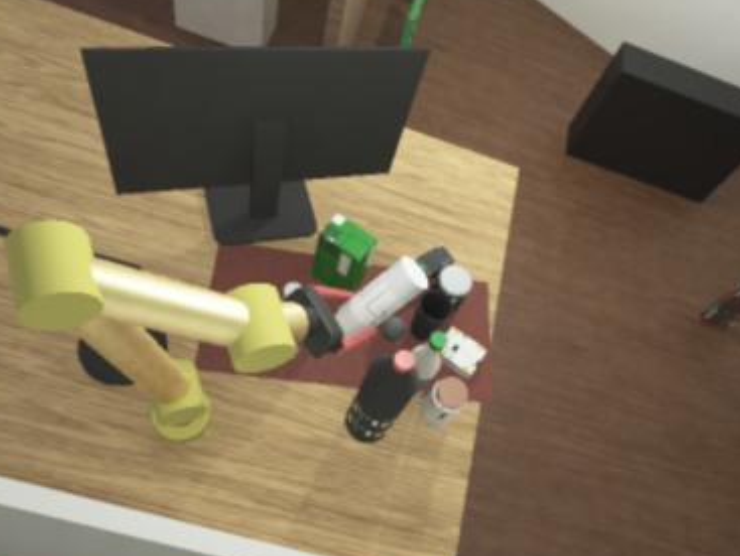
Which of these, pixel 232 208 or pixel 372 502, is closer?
pixel 372 502

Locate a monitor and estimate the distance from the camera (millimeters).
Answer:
[251,123], 1194 millimeters

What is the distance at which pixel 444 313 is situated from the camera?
1297 millimetres

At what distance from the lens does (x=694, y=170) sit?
255.4 cm

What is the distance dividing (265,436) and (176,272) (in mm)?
382

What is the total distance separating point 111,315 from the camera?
2.286ft

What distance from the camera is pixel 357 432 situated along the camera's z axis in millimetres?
1172

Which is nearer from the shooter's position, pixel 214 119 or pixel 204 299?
pixel 204 299

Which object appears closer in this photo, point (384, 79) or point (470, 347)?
point (384, 79)

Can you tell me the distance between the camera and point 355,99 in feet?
3.96

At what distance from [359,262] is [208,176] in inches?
13.42

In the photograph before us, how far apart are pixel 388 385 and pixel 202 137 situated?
567mm

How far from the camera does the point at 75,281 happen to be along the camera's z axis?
651 mm

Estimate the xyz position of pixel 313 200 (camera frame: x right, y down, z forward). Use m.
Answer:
(-0.125, -0.174, 1.473)

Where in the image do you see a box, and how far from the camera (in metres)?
(343,254), 1.241 metres

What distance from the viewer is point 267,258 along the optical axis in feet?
4.50

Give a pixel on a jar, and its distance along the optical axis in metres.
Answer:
(444,401), 1.143 metres

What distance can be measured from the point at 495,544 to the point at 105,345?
1409mm

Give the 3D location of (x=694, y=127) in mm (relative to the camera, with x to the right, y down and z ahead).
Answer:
(1246, -578, 2393)

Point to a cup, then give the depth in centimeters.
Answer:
[434, 309], 132.3 centimeters

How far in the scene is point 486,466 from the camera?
1.92 meters
